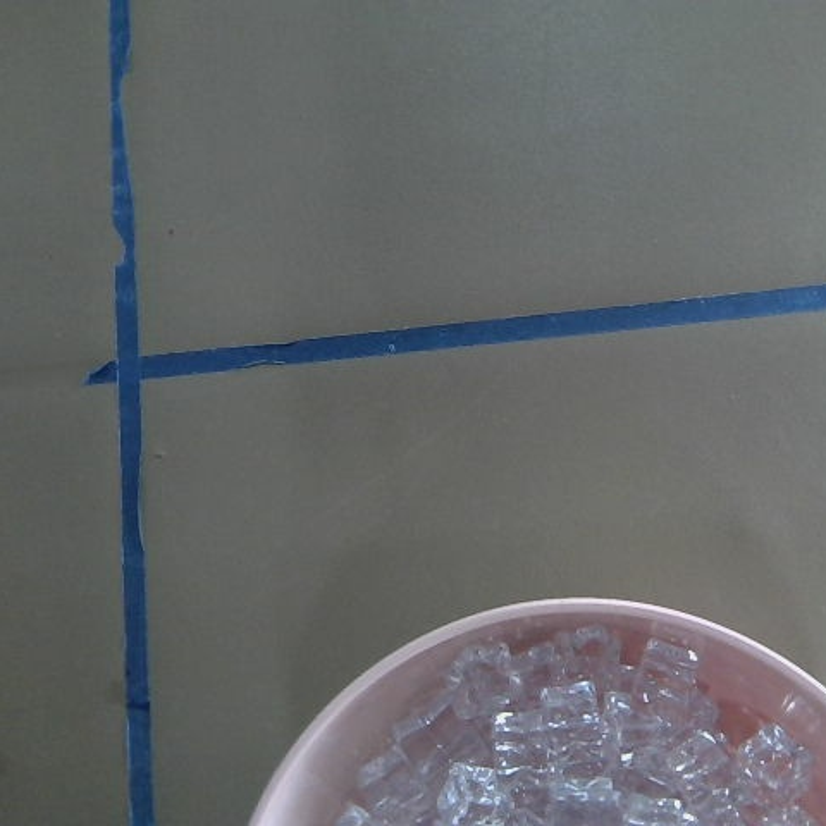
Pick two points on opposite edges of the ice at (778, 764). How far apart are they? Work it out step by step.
True size ~ 2.5 cm
Opposite edges: (743, 791), (802, 747)
Apparent size = sqrt((802 - 743)**2 + (791 - 747)**2) = 74 px
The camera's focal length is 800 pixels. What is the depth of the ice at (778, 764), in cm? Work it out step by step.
Depth = focal length * true size / apparent size = 800 * 2.5 / 74 = 27.0 cm
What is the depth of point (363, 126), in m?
0.342
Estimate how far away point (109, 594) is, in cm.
33.2
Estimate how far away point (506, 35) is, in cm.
34.1
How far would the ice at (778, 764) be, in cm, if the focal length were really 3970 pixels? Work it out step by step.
Depth = focal length * true size / apparent size = 3970 * 2.5 / 74 = 134.1 cm
